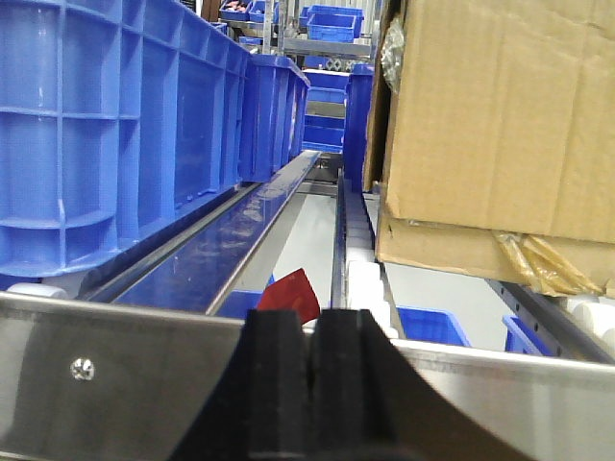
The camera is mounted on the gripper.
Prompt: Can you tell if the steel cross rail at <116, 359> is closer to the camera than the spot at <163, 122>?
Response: yes

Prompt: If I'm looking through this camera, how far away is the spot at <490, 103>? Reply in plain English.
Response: Looks like 30.2 cm.

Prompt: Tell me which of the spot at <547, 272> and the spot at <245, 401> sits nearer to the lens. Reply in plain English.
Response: I'd say the spot at <245, 401>.

